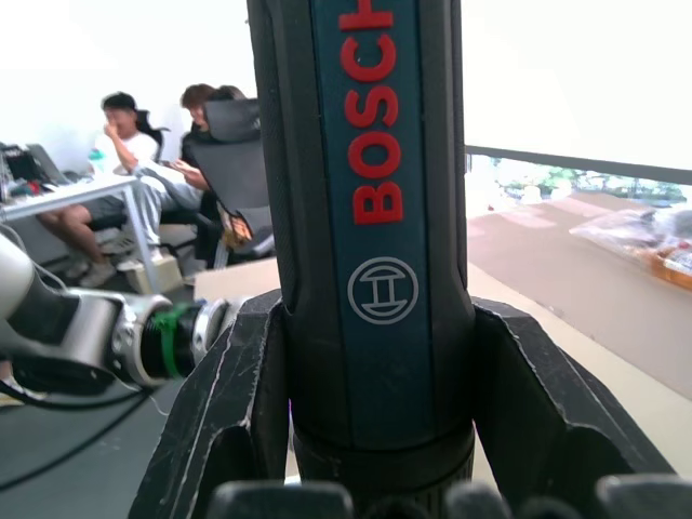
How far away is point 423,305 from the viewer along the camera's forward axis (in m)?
0.070

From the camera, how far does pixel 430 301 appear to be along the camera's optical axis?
0.231ft

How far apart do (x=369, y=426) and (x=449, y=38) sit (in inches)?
2.56

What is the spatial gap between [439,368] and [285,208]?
3.8cm

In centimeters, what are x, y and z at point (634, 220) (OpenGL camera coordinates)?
(42.5, 5.3, -61.8)

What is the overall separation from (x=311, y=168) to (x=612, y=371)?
404 millimetres

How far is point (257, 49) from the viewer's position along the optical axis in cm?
6.5

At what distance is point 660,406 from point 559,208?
0.533 meters

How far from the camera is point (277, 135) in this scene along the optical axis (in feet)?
0.218

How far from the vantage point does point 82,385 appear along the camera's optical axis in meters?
0.308

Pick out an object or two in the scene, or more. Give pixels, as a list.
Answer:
- desk (95, 191)

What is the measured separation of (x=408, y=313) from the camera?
0.230 ft

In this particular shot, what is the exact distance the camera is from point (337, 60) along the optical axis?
0.202 feet

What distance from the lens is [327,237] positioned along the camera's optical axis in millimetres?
67

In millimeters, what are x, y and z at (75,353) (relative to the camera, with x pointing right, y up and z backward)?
(-192, -69, -297)

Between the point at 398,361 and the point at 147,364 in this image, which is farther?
the point at 147,364

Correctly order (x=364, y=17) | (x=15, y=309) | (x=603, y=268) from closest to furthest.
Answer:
(x=364, y=17) → (x=15, y=309) → (x=603, y=268)

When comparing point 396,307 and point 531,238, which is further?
point 531,238
